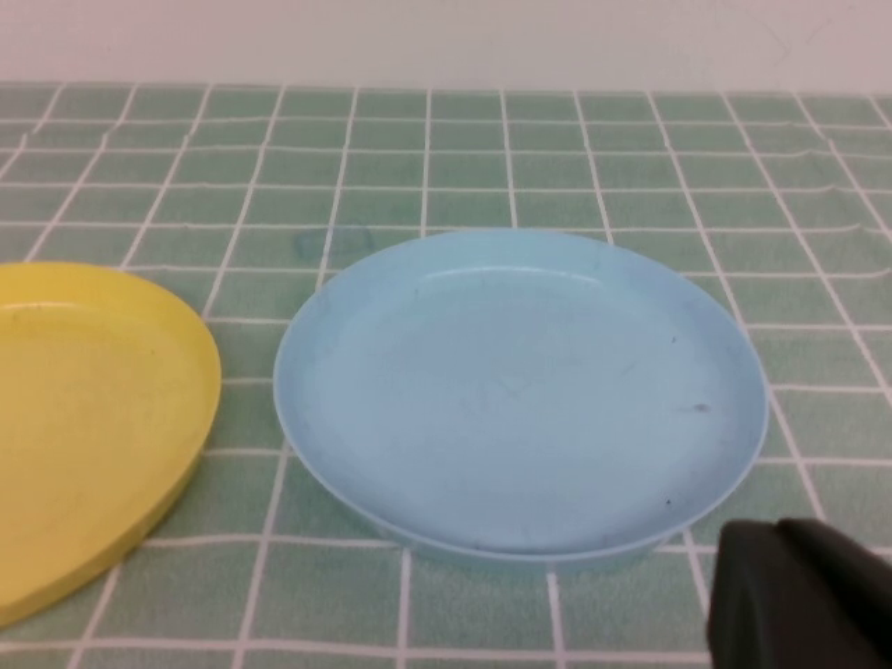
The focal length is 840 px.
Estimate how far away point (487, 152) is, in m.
0.482
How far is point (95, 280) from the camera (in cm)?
38.0
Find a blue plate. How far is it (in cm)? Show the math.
Position in the image: (519, 392)
Endpoints: (273, 367), (767, 427)
Size in the image = √((767 − 273)² + (427 − 367)²) = 498 px
Physical size ≈ 18.7 cm
Distance from the camera = focal length × physical size / size in the image = 840 × 18.7 / 498 = 31.5 cm
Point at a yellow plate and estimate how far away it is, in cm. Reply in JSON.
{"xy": [88, 410], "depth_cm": 33.2}
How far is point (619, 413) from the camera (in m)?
0.334
